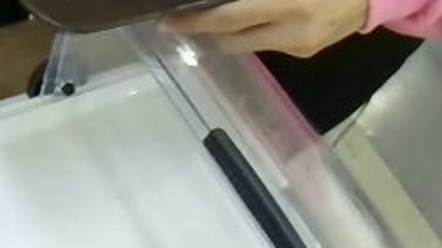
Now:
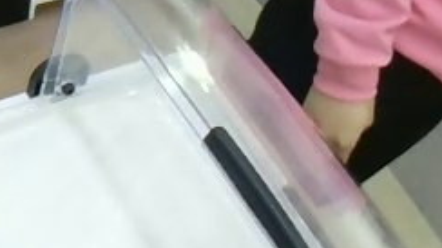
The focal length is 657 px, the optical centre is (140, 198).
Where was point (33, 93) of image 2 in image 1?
[33, 93]
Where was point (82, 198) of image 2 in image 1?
[82, 198]
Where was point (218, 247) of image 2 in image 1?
[217, 247]
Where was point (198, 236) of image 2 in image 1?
[198, 237]
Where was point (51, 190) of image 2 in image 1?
[51, 191]
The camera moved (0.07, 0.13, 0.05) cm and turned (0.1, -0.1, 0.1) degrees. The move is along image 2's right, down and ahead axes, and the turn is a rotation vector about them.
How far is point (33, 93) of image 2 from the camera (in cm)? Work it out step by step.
Match in image 1: (33, 93)
Lens distortion: small
With the camera's turn undone = (33, 93) rotated by (-0.1, 0.1, -0.1) degrees = (34, 94)
Parallax in x = 34 − 33 = 1 px, too small to triangulate
Depth by eye ≈ 55.5 cm
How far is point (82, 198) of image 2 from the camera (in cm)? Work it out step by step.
Match in image 1: (82, 198)
Lens distortion: small
With the camera's turn undone = (82, 198) rotated by (-0.1, 0.1, -0.1) degrees = (83, 199)
Parallax in x = 83 − 82 = 1 px, too small to triangulate
Depth by eye ≈ 54.9 cm
